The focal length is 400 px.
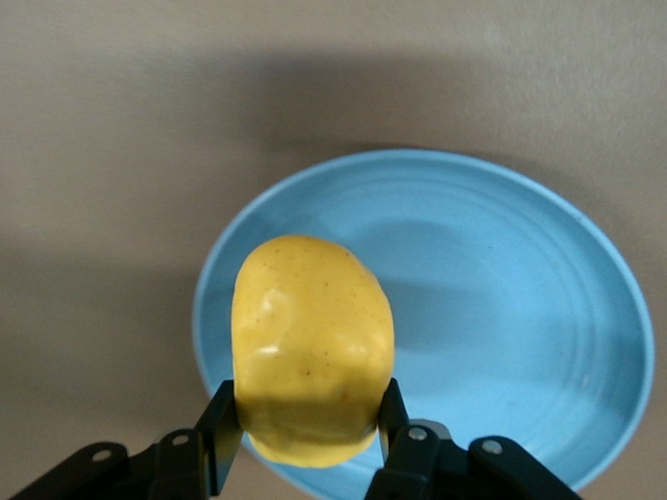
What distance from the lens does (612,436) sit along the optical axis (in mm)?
168

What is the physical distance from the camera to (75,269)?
0.743ft

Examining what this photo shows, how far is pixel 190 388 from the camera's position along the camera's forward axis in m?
0.242

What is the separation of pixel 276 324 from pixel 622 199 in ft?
0.460

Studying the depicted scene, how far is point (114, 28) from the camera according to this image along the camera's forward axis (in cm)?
17.1

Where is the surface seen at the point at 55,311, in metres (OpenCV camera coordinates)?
(-0.170, 0.037, 0.242)

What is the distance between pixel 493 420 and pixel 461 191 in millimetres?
116

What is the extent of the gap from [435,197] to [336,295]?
61 mm

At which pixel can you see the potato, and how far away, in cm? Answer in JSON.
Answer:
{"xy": [313, 349], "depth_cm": 13.5}

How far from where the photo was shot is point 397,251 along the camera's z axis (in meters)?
0.180

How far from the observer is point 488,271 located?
17.5cm

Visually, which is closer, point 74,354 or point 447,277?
point 447,277

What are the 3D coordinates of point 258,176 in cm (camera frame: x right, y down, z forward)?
(-3.5, -3.4, 18.3)

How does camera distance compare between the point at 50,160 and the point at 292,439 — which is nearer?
the point at 292,439

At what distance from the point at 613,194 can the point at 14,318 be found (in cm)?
33.2

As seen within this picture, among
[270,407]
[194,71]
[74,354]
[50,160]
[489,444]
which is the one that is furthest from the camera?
[74,354]

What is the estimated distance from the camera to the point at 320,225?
180 millimetres

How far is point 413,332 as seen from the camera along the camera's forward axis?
19.2cm

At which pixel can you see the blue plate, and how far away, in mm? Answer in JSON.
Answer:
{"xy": [501, 334], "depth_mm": 183}
